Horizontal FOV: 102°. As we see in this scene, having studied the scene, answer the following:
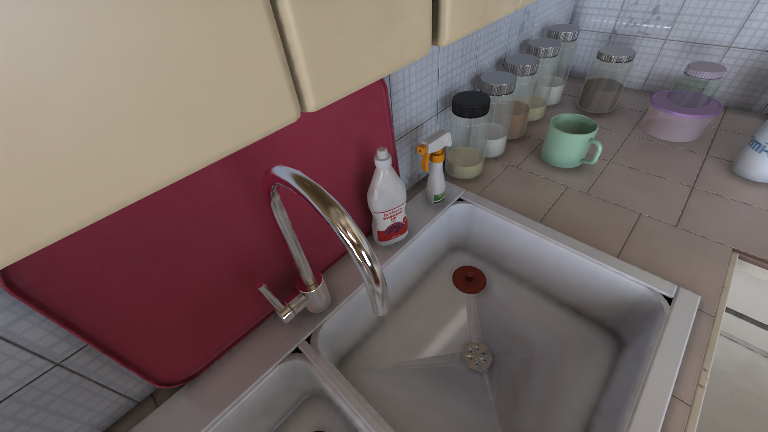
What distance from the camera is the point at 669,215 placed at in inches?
26.91

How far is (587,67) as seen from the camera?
1.158 metres

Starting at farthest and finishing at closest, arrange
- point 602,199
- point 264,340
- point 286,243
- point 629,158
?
point 629,158
point 602,199
point 264,340
point 286,243

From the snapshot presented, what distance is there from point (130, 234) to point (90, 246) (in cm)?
3.7

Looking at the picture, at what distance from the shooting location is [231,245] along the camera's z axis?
1.573ft

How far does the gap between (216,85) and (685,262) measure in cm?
81.4

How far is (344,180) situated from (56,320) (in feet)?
1.386

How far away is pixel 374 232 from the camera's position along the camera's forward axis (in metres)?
0.662

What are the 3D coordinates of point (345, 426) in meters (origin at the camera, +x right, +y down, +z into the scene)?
(-0.072, 0.394, 0.591)

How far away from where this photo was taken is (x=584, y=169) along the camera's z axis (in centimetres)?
81.7

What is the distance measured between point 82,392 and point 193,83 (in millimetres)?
582

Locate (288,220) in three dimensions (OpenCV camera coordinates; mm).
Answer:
(-133, 6, 441)

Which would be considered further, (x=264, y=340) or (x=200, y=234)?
(x=264, y=340)

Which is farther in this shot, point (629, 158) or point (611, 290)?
point (629, 158)

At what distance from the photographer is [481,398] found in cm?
60.4

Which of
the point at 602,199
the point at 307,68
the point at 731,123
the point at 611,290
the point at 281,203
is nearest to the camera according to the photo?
the point at 307,68

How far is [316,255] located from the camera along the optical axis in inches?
24.38

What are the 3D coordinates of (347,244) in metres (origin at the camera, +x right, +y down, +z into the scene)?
(-0.034, 0.026, 0.291)

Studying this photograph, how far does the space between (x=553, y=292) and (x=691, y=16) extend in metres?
0.924

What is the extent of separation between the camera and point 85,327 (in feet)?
1.250

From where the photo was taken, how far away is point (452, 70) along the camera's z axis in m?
0.730

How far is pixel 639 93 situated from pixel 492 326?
0.987 m

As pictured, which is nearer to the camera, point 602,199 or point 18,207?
point 18,207
